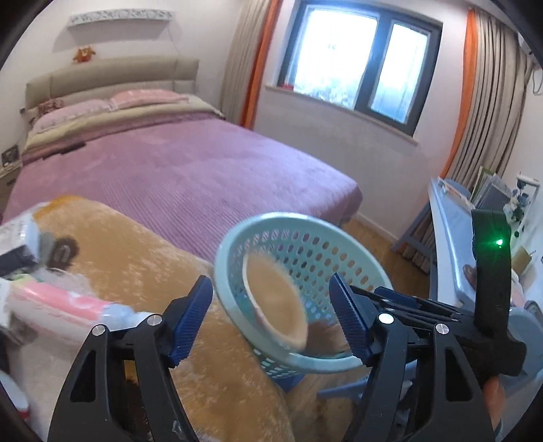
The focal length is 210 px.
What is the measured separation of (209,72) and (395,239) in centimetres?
277.1

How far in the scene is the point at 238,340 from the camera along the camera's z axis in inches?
6.19

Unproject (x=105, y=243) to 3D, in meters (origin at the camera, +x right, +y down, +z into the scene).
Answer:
(-0.186, 0.020, 0.180)

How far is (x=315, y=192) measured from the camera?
87.7 centimetres

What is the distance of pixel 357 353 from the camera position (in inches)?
2.75

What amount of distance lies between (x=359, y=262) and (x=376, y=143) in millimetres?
1587

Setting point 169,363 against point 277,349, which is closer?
point 169,363

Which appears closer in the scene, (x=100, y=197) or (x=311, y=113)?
(x=100, y=197)

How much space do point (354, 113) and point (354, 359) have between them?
6.157 ft

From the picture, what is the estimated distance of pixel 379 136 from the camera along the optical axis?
4.874 feet

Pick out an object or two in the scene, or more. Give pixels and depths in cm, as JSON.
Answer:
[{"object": "rug", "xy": [142, 265], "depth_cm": 17.8}, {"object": "bed", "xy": [190, 170], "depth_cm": 77.8}]

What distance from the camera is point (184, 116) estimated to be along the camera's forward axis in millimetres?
1419

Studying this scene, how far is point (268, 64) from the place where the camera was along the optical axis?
5.957 ft

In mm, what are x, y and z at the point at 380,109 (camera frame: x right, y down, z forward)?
(967, -1033, 1471)

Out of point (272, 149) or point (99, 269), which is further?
point (272, 149)

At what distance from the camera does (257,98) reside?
80.60 inches

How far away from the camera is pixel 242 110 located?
213.4 centimetres

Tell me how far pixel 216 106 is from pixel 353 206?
2202 millimetres
